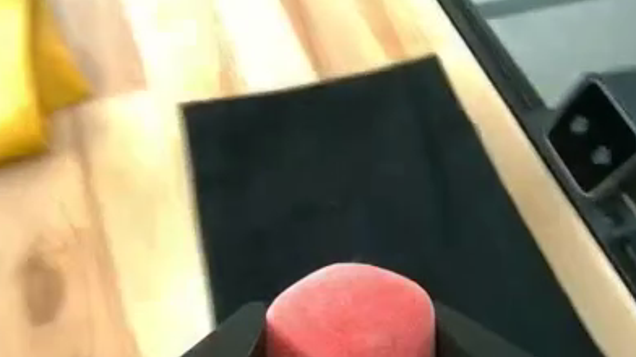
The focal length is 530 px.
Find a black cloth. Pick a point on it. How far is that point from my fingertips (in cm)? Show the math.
Where the fingertips would meet: at (352, 330), depth ≈ 11.0 cm
Black cloth: at (344, 176), depth ≈ 25.4 cm
Ahead = object depth − fingertip depth = 25.4 − 11.0 = 14.4 cm
Right of the fingertips ≈ 1.0 cm
Down from the fingertips ≈ -4.9 cm
Straight-line distance = √(ahead² + right² + down²) = √(14.4² + 1.0² + (-4.9)²) = 15.2 cm
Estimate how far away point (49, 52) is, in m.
0.28
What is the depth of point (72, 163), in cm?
26.2
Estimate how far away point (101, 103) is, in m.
0.28
